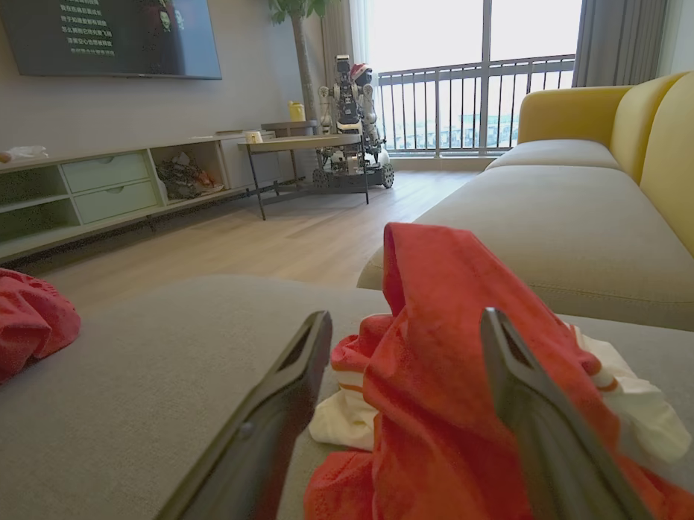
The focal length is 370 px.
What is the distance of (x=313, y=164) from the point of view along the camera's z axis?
10.509ft

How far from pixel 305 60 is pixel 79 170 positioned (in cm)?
198.7

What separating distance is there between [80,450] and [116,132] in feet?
8.091

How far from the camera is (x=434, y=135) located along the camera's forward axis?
357.2 cm

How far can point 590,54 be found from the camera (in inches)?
99.34

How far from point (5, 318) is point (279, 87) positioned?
3.256 metres

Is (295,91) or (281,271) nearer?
(281,271)

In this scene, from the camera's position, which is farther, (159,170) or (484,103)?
(484,103)

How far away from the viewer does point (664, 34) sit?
2.132m

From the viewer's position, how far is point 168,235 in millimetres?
2342

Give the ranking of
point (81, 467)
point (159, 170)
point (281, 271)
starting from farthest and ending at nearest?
point (159, 170) → point (281, 271) → point (81, 467)

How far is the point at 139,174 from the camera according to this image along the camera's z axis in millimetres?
2196

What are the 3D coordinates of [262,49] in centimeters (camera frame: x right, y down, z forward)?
(-66.2, -168.1, 305.0)

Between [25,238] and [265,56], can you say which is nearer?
[25,238]

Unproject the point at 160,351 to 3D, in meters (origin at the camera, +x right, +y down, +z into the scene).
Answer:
(-0.183, 0.091, 0.396)

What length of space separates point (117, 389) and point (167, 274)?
1.487 metres

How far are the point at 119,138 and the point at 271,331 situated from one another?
7.888 feet

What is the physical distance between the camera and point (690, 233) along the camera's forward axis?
0.596 m

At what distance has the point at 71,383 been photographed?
367 millimetres

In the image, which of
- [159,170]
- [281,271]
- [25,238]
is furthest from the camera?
[159,170]

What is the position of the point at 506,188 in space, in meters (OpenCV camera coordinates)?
(0.450, -0.201, 0.998)

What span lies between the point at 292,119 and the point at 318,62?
89.9 cm

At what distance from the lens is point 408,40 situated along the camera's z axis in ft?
11.069
